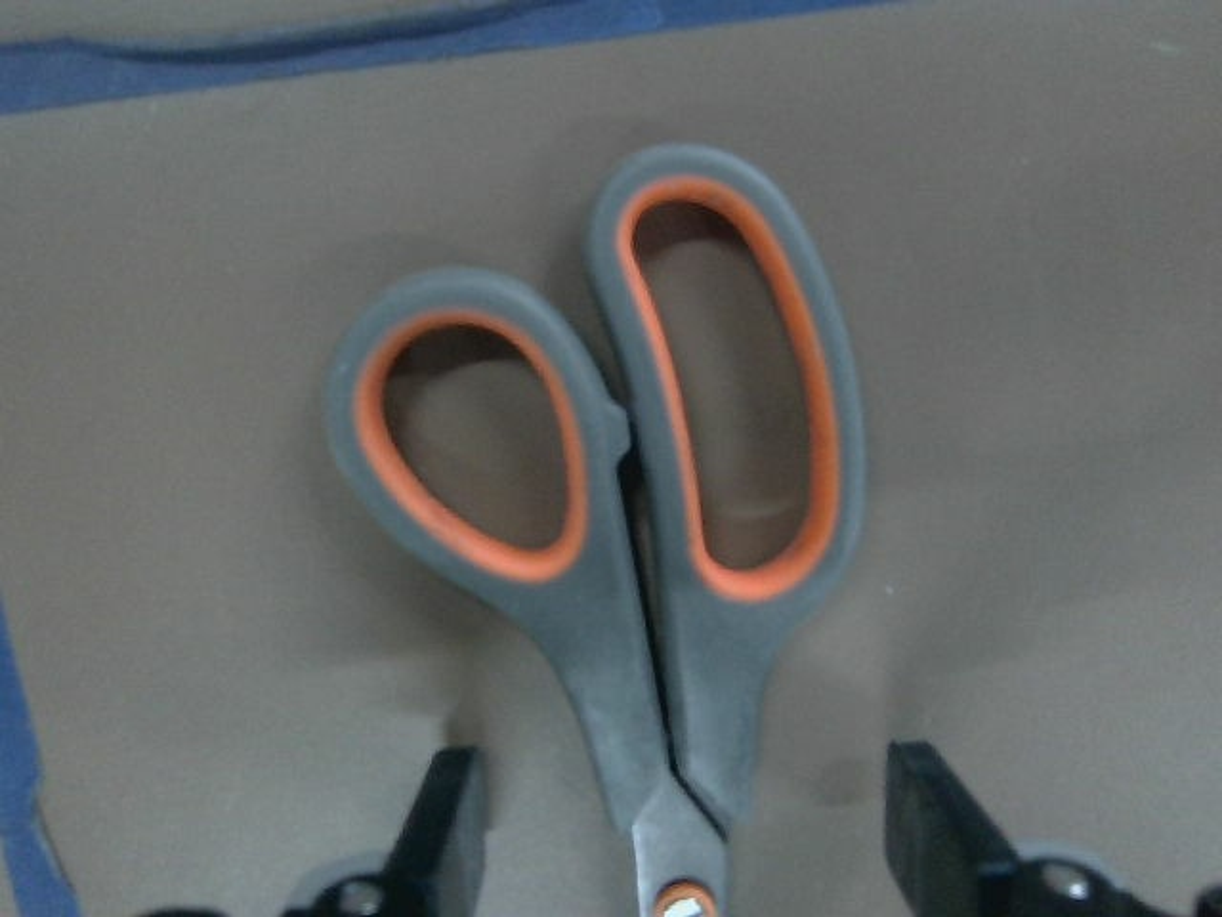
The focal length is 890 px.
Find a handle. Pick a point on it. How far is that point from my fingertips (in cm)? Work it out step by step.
Where the fingertips would meet: pixel (680, 780), depth ≈ 16.0 cm
Handle: pixel (728, 619), depth ≈ 14.2 cm
Ahead = object depth - fingertip depth = 14.2 - 16.0 = -1.8 cm
Right of the fingertips ≈ 0.6 cm
Down from the fingertips ≈ -3.2 cm
Straight-line distance = √(ahead² + right² + down²) = √((-1.8)² + 0.6² + (-3.2)²) = 3.7 cm
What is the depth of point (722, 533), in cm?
14.6
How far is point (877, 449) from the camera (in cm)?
14.5
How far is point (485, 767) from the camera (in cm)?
14.9
